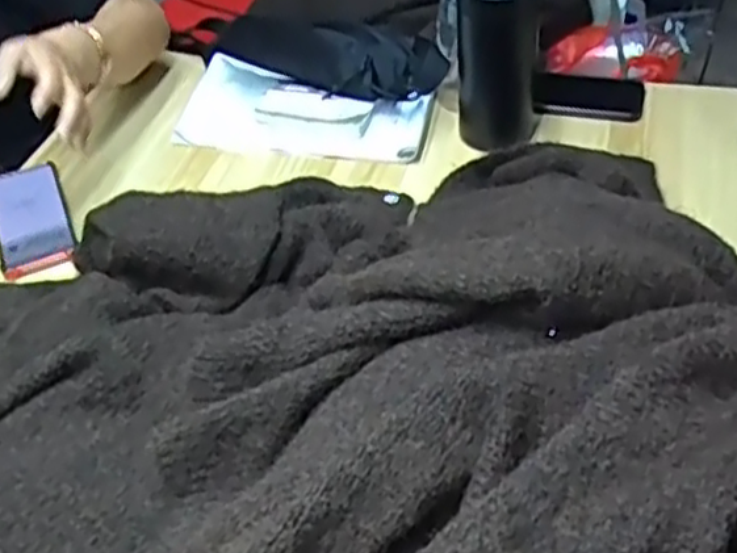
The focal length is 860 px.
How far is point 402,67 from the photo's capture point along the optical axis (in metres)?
0.983

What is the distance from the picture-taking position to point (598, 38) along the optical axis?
1103mm

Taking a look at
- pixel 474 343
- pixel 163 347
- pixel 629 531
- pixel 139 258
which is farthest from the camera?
pixel 139 258

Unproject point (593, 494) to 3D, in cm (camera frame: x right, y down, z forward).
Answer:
(11.8, 11.4, 44.8)

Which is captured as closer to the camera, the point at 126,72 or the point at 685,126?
the point at 685,126

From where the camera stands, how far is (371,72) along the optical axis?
0.961 meters

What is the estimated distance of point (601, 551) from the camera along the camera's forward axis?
0.428 m

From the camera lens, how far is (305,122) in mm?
963

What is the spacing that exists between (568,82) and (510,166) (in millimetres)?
189

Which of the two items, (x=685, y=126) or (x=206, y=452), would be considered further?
(x=685, y=126)

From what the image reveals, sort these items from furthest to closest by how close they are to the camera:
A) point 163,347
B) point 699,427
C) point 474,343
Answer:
point 163,347 > point 474,343 > point 699,427

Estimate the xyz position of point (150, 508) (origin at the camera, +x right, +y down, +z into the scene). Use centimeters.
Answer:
(-15.2, 16.2, 60.0)

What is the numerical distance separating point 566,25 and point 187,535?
31.02 inches

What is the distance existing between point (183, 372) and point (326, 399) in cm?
14.1

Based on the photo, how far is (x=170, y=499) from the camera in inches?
23.56

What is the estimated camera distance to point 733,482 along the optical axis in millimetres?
436

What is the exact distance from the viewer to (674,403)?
1.597ft

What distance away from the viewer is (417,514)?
18.15 inches

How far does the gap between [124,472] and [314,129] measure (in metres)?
0.479

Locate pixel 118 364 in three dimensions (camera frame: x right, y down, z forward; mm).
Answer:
(-190, 67, 656)

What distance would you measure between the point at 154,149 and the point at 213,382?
0.402m

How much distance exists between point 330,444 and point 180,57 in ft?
2.455

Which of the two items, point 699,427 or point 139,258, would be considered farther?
point 139,258
